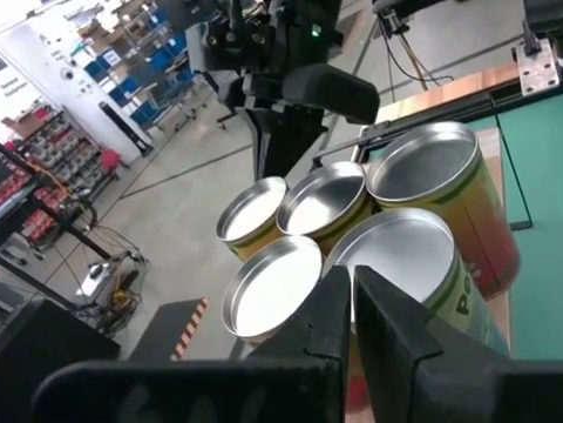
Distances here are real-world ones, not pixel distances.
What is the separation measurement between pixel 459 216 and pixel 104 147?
6106 mm

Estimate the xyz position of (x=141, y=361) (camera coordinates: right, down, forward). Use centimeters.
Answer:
(-79.5, 85.5, 223.4)

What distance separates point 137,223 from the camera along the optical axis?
3.985 m

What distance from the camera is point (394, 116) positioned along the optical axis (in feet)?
2.478

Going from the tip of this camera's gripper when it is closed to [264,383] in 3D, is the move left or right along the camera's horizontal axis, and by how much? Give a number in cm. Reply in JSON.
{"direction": "left", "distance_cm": 2.2}

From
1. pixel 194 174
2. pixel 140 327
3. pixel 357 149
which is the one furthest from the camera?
pixel 194 174

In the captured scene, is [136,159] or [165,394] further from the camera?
[136,159]

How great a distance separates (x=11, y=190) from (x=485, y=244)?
11.240ft

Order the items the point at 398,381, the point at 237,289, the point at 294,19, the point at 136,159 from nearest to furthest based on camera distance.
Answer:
1. the point at 398,381
2. the point at 237,289
3. the point at 294,19
4. the point at 136,159

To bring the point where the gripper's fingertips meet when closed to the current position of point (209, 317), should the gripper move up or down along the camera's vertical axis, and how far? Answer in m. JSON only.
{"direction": "down", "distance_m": 0.568}

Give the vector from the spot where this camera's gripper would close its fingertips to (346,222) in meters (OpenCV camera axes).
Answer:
(0.019, -0.013, 0.117)

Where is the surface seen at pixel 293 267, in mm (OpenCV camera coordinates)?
(7, 31, 211)

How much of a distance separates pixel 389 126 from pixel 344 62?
332.4cm

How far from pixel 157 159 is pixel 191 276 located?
10.608 feet

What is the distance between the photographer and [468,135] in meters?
0.199

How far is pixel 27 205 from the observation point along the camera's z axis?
9.573 ft

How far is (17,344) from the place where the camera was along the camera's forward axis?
2.051 metres

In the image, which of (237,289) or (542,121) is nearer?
(237,289)

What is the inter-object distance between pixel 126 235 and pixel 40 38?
308.5 centimetres

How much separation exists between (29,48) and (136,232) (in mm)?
3082

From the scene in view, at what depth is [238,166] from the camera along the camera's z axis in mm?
3537

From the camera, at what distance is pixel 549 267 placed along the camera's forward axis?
0.364 m

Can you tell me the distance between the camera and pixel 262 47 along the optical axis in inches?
11.10

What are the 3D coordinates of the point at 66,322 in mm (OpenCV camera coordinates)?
(-1211, 628, 2250)

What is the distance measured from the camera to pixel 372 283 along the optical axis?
0.088 metres

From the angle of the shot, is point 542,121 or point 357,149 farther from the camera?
point 357,149

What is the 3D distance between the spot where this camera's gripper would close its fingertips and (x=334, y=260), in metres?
0.089
